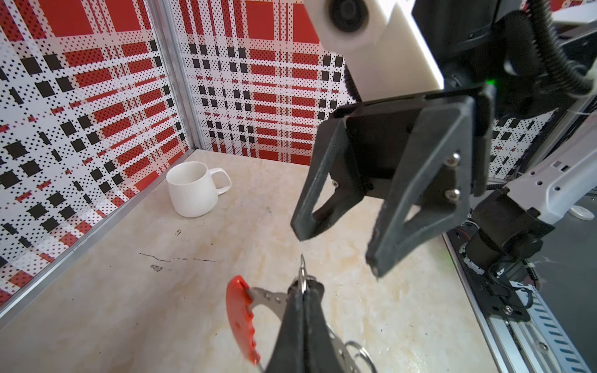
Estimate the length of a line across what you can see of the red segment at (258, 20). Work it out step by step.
Real size ≈ 6.6 cm
Opposite edges: (247, 20), (273, 20)
Apparent size = 273 − 247 = 26 px
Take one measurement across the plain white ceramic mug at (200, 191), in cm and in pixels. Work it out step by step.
Real size ≈ 11.2 cm
Opposite edges: (193, 161), (206, 212)
Apparent size = √((206 − 193)² + (212 − 161)²) = 53 px
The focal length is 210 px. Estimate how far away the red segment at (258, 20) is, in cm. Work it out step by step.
Depth = focal length × real size ÷ apparent size = 210 × 6.6 ÷ 26 = 53.3 cm
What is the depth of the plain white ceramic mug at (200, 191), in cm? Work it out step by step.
Depth = focal length × real size ÷ apparent size = 210 × 11.2 ÷ 53 = 44.4 cm
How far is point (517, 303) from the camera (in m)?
0.35
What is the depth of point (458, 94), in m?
0.12
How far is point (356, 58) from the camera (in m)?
0.13
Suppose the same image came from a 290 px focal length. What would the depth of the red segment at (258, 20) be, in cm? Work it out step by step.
Depth = focal length × real size ÷ apparent size = 290 × 6.6 ÷ 26 = 73.6 cm
